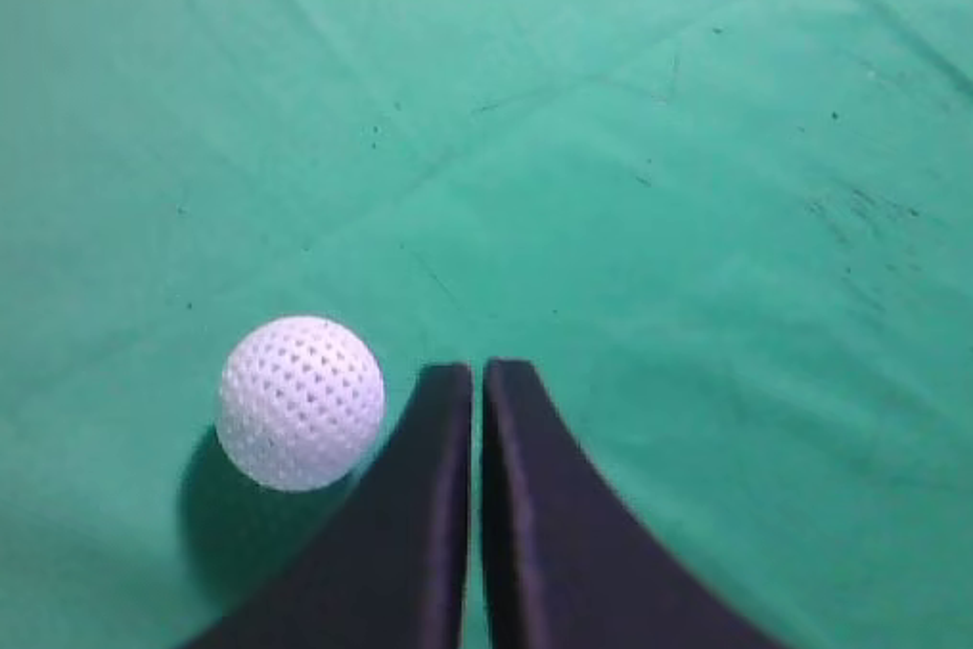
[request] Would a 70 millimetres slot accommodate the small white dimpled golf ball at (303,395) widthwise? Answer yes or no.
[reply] yes
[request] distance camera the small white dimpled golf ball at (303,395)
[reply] That's 212 millimetres.
